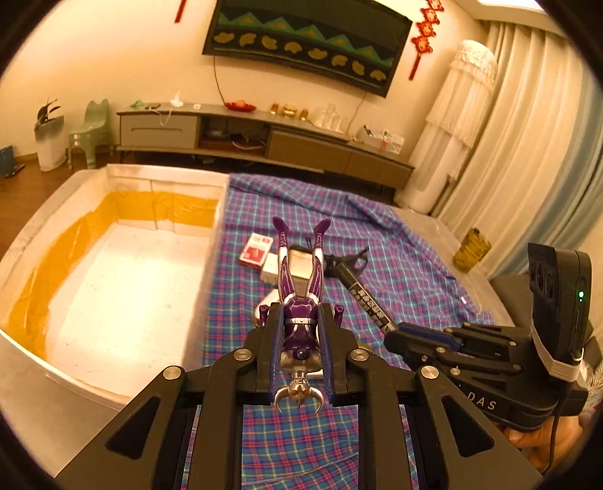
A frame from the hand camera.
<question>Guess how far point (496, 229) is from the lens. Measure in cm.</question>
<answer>132.2cm.</answer>
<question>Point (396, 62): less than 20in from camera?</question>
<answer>No.</answer>
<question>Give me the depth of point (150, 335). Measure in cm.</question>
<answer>22.6cm.</answer>
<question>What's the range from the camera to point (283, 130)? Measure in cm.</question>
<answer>136.8cm.</answer>
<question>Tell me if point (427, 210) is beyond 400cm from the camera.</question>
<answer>No.</answer>
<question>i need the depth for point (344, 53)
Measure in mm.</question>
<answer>1193mm.</answer>
